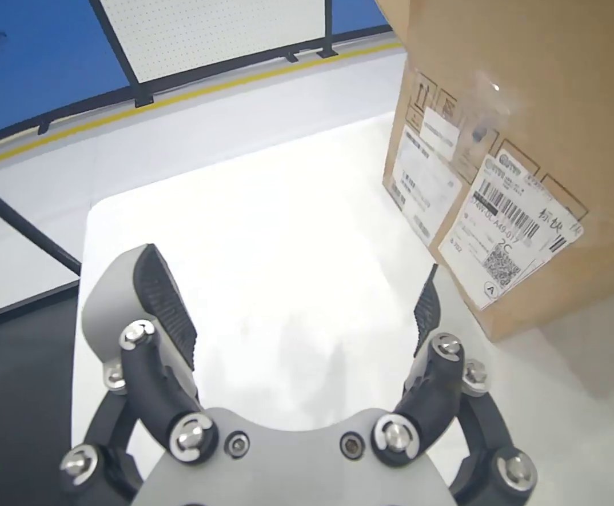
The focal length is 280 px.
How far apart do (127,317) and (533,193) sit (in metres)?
0.235

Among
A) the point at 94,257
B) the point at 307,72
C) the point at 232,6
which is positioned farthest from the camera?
the point at 307,72

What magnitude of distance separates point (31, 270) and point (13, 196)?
695 millimetres

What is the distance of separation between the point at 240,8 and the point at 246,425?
2465 mm

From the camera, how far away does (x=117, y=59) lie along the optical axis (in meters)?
1.699

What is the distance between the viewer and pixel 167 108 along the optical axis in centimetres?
188.1

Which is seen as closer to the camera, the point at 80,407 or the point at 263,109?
the point at 80,407

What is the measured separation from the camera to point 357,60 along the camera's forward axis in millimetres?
2148

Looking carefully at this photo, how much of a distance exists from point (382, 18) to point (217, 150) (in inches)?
73.45

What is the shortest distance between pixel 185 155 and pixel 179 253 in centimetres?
145.4

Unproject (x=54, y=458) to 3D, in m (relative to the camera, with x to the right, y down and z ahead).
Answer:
(-0.425, 0.346, 0.405)

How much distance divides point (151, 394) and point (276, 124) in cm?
183.7

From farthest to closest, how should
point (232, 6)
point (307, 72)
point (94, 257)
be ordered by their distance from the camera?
point (307, 72)
point (232, 6)
point (94, 257)

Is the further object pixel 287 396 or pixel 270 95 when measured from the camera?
pixel 270 95

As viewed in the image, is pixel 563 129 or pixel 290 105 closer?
pixel 563 129

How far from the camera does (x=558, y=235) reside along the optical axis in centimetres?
17.0

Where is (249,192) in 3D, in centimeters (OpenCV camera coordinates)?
(-8.2, -8.8, 39.0)

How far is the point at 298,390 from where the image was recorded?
0.793 feet

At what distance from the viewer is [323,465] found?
5.5 cm

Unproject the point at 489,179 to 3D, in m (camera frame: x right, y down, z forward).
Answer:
(0.142, -0.057, 0.214)

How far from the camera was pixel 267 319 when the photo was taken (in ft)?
0.923

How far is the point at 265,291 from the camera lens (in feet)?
0.986

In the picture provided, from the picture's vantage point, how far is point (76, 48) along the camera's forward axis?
5.118 feet
